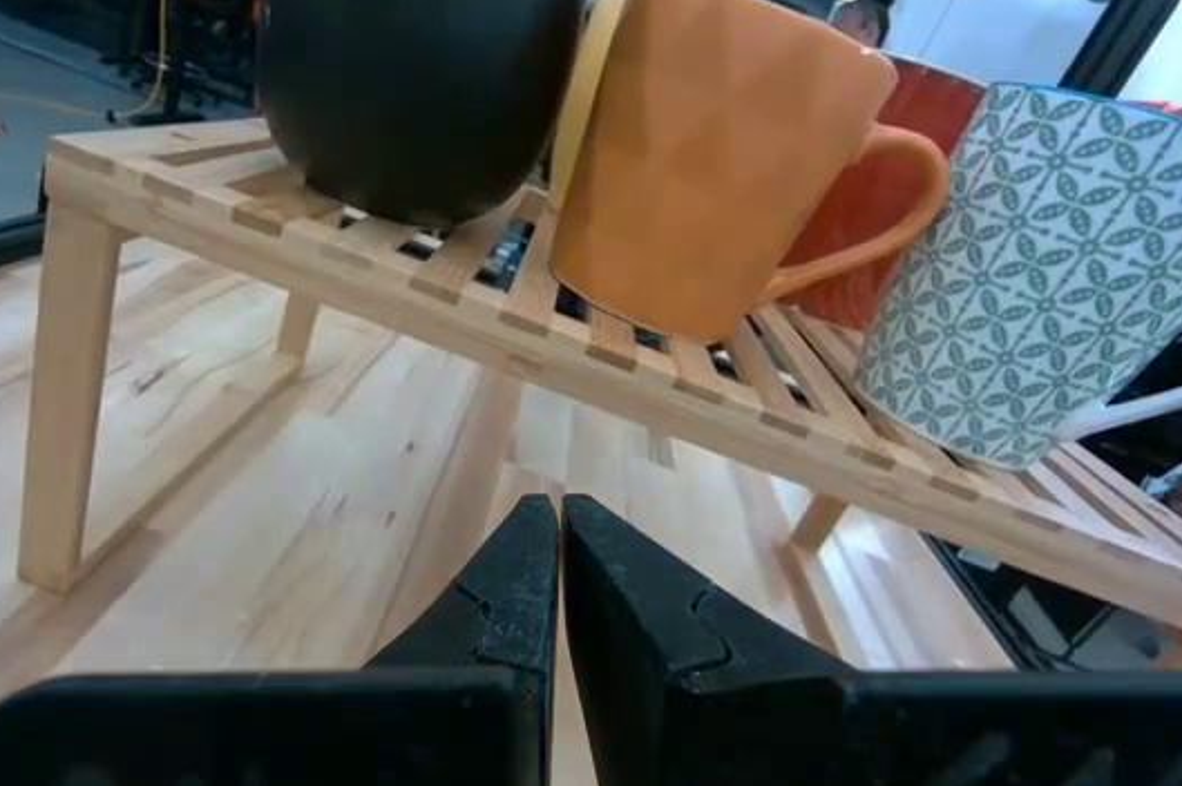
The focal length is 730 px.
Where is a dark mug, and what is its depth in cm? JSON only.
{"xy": [418, 94], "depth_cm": 21.8}
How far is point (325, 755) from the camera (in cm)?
3.6
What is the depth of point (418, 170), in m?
0.233
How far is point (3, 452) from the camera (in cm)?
33.6
